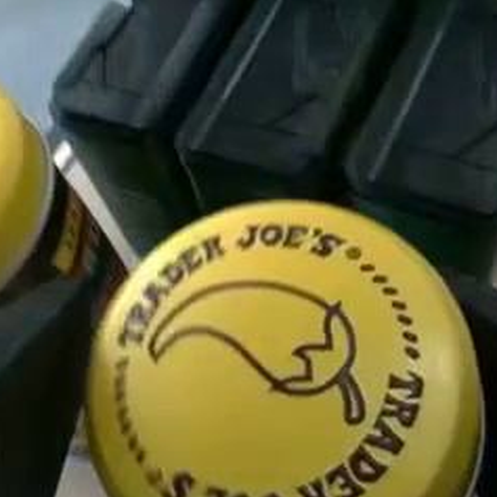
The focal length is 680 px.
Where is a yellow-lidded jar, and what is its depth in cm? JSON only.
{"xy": [286, 378], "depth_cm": 7.6}
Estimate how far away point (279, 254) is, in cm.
8.4
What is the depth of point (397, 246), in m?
0.083
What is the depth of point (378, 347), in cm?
7.6
